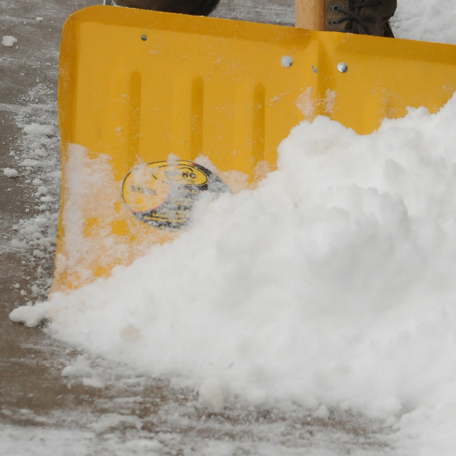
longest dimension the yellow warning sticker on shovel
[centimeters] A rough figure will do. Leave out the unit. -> 8
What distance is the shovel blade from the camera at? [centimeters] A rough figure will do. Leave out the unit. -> 122
